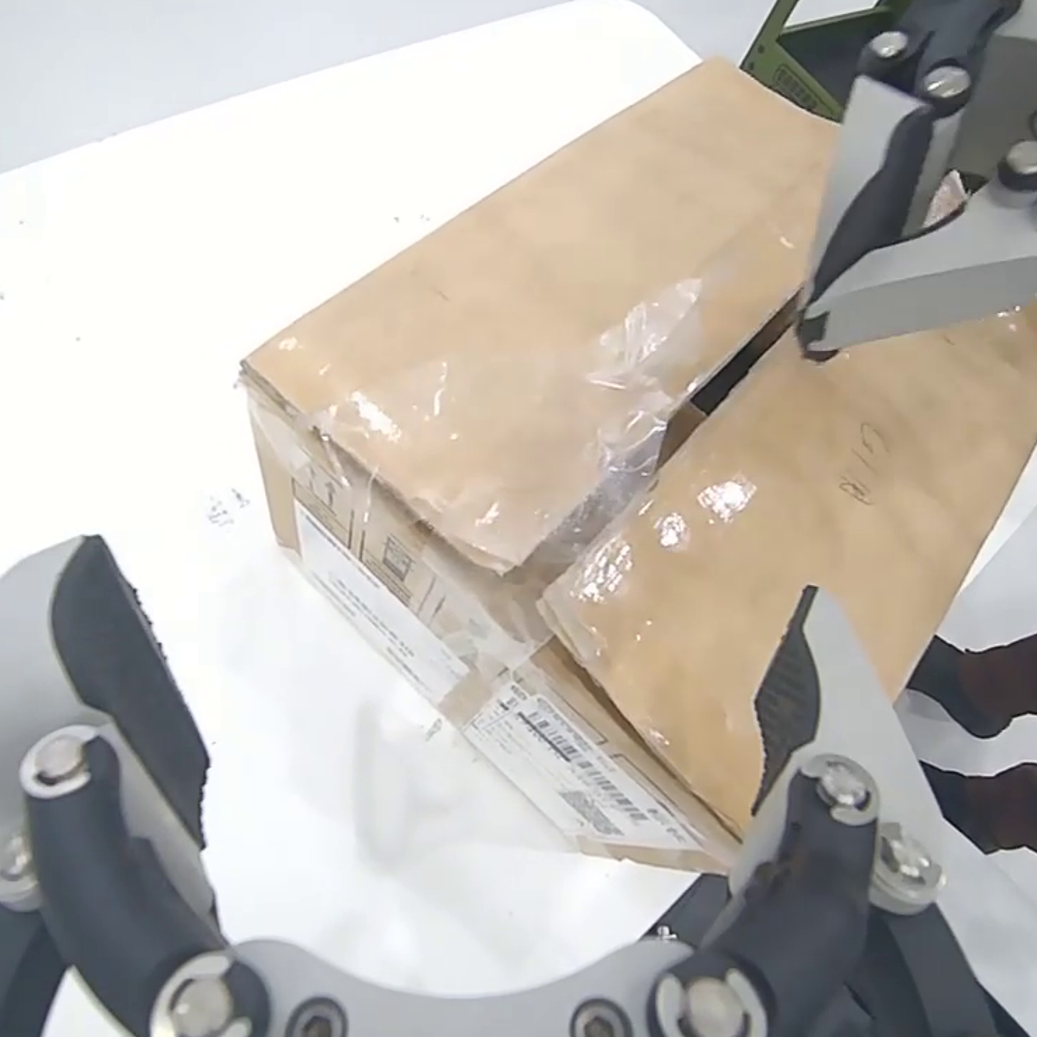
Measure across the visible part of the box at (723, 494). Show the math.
Actual span ≈ 23.7 cm
Opposite edges: (443, 225), (906, 669)
Span in pixels = √((906 − 443)² + (669 − 225)²) = 641 px
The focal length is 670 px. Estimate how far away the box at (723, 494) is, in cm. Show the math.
Distance from the camera = focal length × actual span ÷ span in pixels = 670 × 23.7 ÷ 641 = 24.8 cm
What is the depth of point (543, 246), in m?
0.266
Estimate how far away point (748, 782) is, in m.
0.204
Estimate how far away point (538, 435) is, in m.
0.233
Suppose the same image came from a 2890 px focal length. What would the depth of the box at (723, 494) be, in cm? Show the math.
Distance from the camera = focal length × actual span ÷ span in pixels = 2890 × 23.7 ÷ 641 = 106.9 cm
